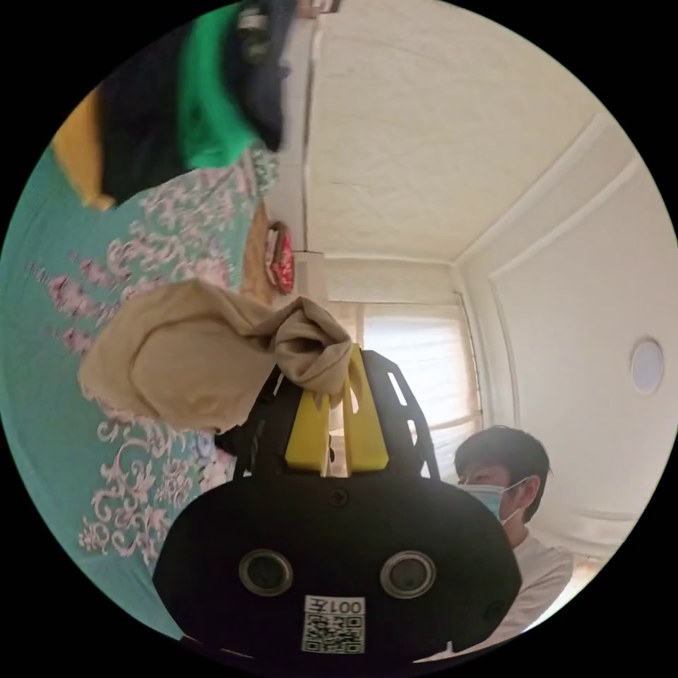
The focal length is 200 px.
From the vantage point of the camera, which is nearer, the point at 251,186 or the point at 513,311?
the point at 251,186

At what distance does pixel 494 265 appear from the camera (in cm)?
165.6

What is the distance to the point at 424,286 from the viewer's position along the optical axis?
2065 mm

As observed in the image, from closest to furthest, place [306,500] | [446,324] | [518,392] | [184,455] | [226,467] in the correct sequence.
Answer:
[306,500], [184,455], [226,467], [518,392], [446,324]

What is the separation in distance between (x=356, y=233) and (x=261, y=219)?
84.4 cm

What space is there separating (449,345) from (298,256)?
1833mm

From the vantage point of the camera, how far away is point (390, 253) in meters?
1.936

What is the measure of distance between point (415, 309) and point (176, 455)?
6.975ft

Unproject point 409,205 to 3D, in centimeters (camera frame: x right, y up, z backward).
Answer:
(52.1, 108.2, -128.3)

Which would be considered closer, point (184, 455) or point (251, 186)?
point (184, 455)

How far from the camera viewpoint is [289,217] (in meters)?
1.332

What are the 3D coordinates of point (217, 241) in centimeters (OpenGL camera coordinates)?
(-41.5, 34.6, -53.6)

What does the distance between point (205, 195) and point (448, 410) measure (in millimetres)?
2439

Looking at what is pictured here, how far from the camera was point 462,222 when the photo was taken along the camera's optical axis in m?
1.423

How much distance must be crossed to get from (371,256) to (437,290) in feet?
2.823

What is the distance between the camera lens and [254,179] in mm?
747

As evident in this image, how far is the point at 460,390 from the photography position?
77.67 inches

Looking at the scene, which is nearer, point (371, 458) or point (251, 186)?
point (371, 458)

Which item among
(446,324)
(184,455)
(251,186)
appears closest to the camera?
(184,455)

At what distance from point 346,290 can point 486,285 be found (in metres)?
1.567

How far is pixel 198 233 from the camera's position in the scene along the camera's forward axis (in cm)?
40.6

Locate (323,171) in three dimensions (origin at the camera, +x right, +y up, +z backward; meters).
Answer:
(-0.121, 1.095, -0.973)

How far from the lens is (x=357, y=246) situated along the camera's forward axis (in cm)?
178.7
